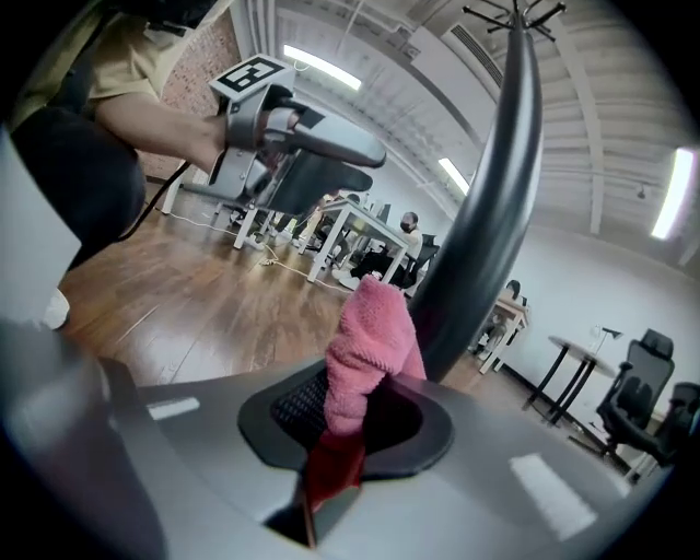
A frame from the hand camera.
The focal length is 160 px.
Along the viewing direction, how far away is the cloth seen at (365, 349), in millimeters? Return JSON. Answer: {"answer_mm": 67}
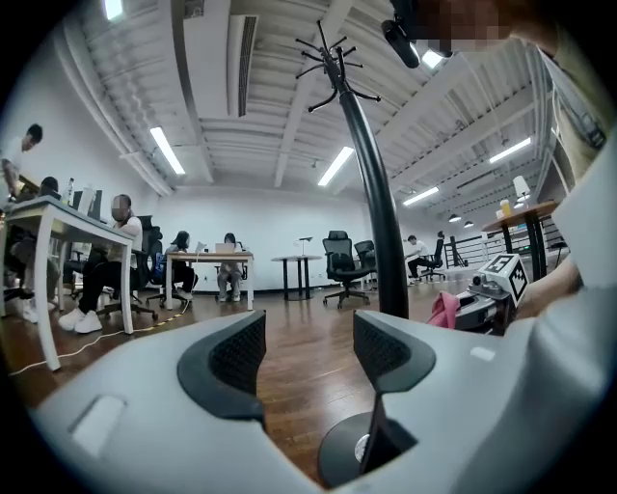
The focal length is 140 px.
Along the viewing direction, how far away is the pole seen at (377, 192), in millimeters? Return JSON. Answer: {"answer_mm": 236}
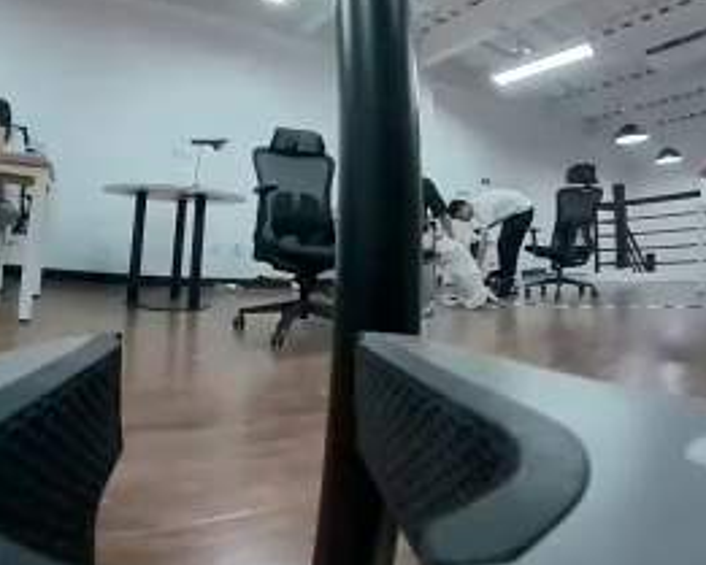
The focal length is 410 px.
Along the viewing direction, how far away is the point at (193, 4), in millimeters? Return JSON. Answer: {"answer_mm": 2881}
